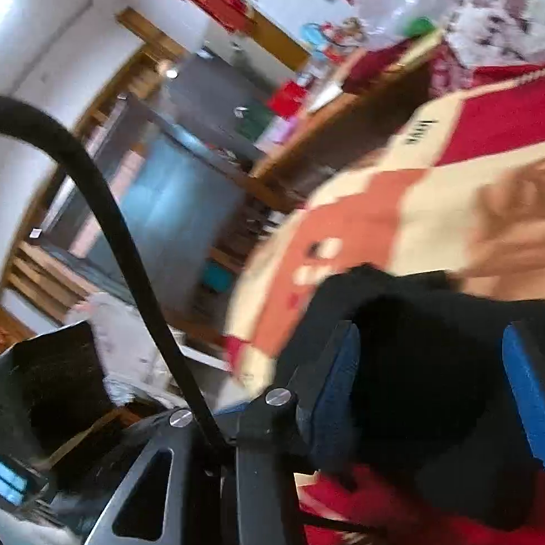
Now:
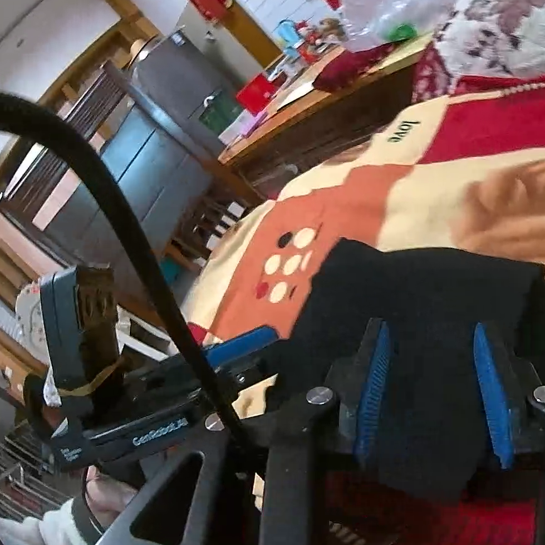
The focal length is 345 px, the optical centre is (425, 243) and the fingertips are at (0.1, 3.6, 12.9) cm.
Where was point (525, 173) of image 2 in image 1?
[535, 172]
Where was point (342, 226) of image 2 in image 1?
[363, 236]
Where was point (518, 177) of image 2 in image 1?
[527, 178]
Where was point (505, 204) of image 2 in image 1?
[515, 207]
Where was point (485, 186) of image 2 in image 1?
[494, 189]
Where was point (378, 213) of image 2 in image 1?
[395, 222]
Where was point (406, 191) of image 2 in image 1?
[420, 198]
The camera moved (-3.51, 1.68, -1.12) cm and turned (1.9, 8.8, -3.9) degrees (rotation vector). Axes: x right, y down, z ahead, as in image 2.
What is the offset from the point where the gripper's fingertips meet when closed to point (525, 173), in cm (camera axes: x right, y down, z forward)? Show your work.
Same point in image 1: (535, 172)
Lens distortion: small
Without the rotation = (535, 172) rotated by (-1.9, -8.8, 3.9) degrees = (482, 192)
Parallax in x = 482 - 525 = -43 px
Pixels from centre = 482 - 425 = 57 px
Depth = (focal length × move right - pixels from centre × move ahead) / parallax = (345 × (-3.51) - 57 × (-1.12)) / (-43) = (-1210.95 - (-63.84)) / (-43) = -1147.11 / (-43) = 26.7 cm
Right of the camera ≈ 8.1 cm
Down from the camera ≈ -5.6 cm
From the fingertips = (right, down, depth) - fingertips = (8.1, -5.6, 26.7) - (0.1, 3.6, 12.9) = (8.0, -9.2, 13.8) cm
Between the fingers? no
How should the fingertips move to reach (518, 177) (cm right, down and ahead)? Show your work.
Same point in image 1: (527, 178)
Lens distortion: small
Without the rotation = (527, 178) rotated by (-1.9, -8.8, 3.9) degrees = (475, 197)
Parallax in x = 475 - 518 = -43 px
Pixels from centre = 475 - 425 = 50 px
Depth = (focal length × move right - pixels from centre × move ahead) / parallax = (345 × (-3.51) - 50 × (-1.12)) / (-43) = (-1210.95 - (-56)) / (-43) = -1154.95 / (-43) = 26.9 cm
Right of the camera ≈ 7.6 cm
Down from the camera ≈ -5.3 cm
From the fingertips = (right, down, depth) - fingertips = (7.6, -5.3, 26.9) - (0.1, 3.6, 12.9) = (7.5, -8.9, 14.0) cm
Between the fingers? no
